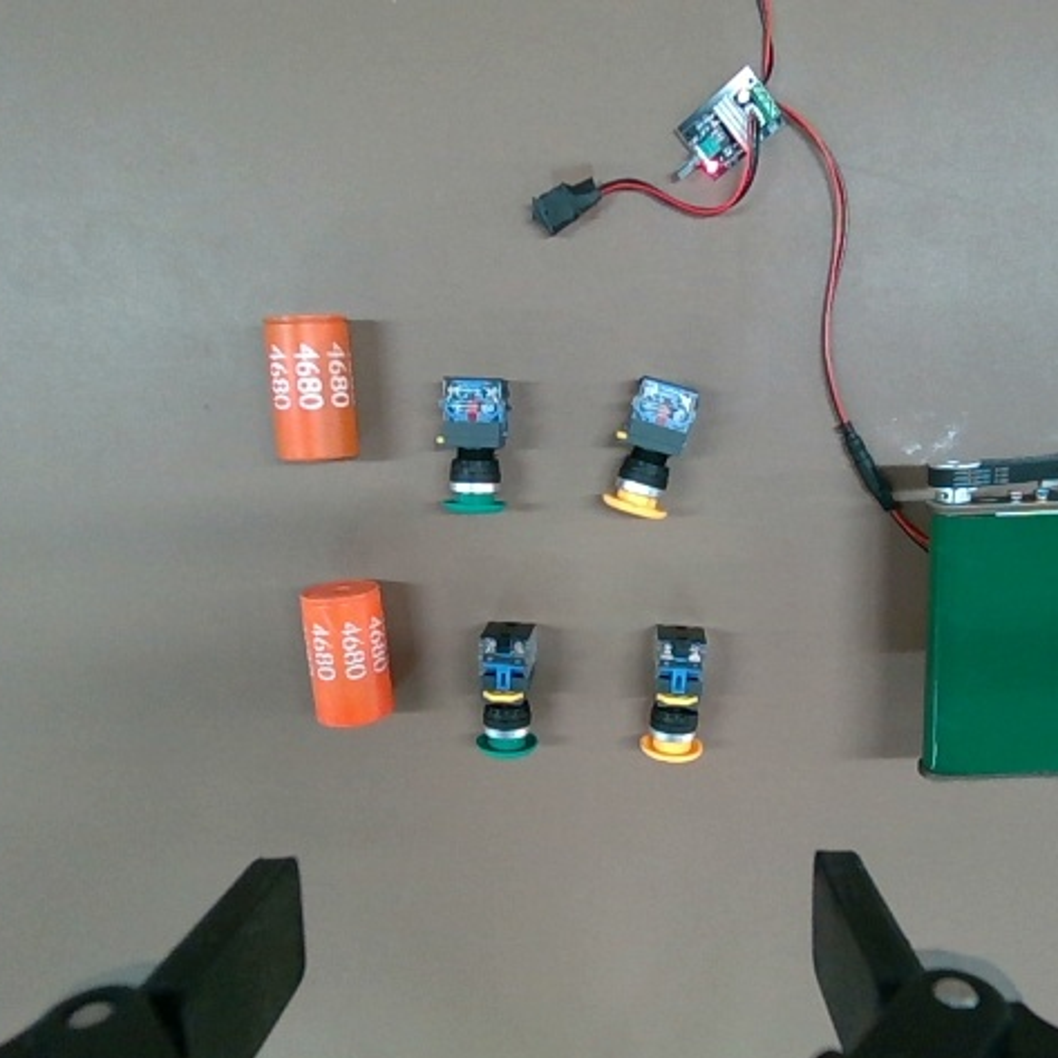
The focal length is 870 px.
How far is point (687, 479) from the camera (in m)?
0.526
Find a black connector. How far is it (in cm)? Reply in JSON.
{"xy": [562, 202], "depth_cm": 48.0}
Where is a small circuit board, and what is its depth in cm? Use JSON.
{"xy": [712, 133], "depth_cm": 47.6}
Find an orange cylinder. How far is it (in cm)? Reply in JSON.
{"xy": [309, 345], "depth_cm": 47.2}
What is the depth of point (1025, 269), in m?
0.496
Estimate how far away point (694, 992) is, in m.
0.595
